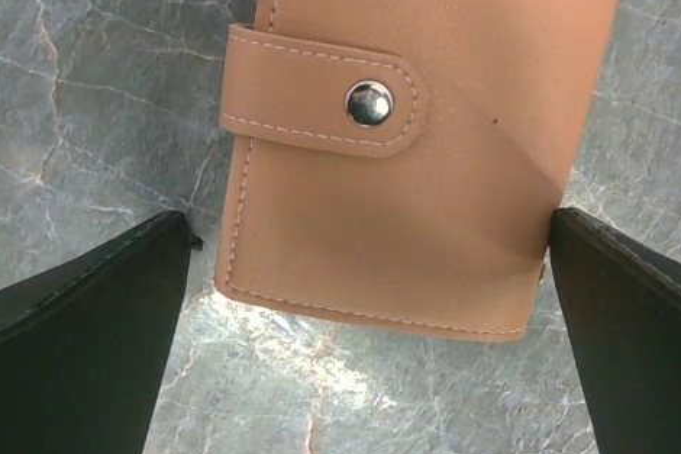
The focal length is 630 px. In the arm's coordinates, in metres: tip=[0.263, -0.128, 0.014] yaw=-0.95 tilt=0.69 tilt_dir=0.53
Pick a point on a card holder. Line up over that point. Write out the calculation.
Card holder: at (413, 61)
Going straight down, the gripper lands at: (368, 222)
Error right in the picture ≈ 0.008 m
Error up in the picture ≈ 0.039 m
Picture right, in the arm's axes = (cos(yaw), sin(yaw)) = (cos(-0.95), sin(-0.95)) = (0.582, -0.813)
Picture up, in the arm's axes = (-sin(yaw), cos(yaw)) = (0.813, 0.582)
Move = error right × picture right + error up × picture up = 0.008 × (0.582, -0.813) + 0.039 × (0.813, 0.582) = (0.036, 0.016) m
Goal = tip + move = (0.263, -0.128) + (0.036, 0.016) = (0.299, -0.112) m
Length of the move = √(0.036² + 0.016²) = 0.039 m
Lined up already (within 0.02 m)? 0.039 ≥ 0.02, so no
